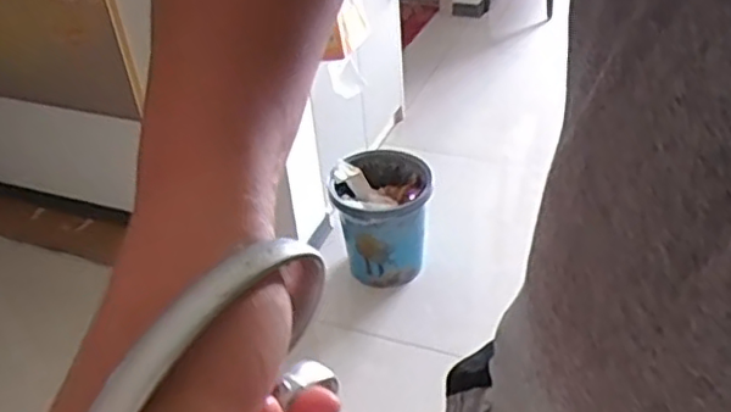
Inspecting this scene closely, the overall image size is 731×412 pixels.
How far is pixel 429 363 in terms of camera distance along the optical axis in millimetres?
1854

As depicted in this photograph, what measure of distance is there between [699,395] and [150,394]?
13.7 cm

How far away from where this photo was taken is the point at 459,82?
2798 millimetres

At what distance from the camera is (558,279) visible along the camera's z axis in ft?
0.77

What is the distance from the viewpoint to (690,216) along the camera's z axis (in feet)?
0.64

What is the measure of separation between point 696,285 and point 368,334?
1600 mm

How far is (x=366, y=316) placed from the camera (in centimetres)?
177.7

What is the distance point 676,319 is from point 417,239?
162.7 cm

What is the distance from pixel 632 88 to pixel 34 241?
2247mm

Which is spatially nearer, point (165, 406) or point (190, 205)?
point (165, 406)

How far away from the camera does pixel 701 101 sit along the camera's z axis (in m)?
0.19

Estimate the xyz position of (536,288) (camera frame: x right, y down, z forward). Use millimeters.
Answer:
(57, 28, 248)

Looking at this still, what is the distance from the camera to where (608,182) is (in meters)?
0.22

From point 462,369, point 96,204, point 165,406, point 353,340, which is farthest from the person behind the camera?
point 96,204

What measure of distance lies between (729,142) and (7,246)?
7.606 feet

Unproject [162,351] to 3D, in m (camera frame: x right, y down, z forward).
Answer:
(-0.047, 0.034, 0.175)

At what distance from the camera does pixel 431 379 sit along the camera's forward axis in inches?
72.85

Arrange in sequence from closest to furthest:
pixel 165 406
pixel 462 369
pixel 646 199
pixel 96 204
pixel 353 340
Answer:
pixel 165 406, pixel 646 199, pixel 462 369, pixel 353 340, pixel 96 204

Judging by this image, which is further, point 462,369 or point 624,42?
point 462,369

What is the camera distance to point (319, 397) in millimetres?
232

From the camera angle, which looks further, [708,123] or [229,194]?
[229,194]

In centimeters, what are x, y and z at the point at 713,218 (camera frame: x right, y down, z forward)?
(9.0, 0.3, 19.1)

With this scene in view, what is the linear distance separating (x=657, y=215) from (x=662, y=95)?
33mm
